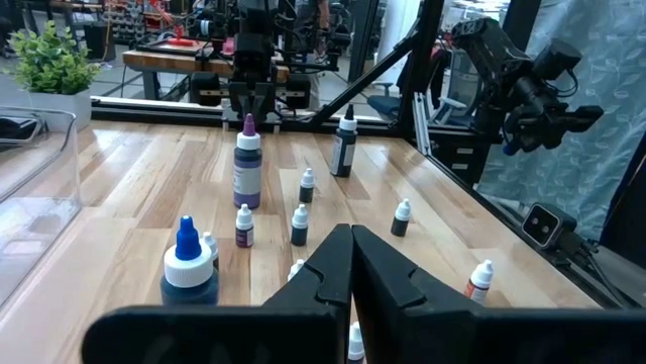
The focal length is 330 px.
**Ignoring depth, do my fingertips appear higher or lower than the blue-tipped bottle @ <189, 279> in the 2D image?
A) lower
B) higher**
B

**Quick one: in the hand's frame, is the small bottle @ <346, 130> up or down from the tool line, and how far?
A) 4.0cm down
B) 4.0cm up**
A

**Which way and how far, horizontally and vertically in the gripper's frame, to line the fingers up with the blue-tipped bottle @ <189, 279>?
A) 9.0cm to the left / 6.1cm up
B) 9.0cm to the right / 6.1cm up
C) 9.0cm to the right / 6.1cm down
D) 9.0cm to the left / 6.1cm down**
D

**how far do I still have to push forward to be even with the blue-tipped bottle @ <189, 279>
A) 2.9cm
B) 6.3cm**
B

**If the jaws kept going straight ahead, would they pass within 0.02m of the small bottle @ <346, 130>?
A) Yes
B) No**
B

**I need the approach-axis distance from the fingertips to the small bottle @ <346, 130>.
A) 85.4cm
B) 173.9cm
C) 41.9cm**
C

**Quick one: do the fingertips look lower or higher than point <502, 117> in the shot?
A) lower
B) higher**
A

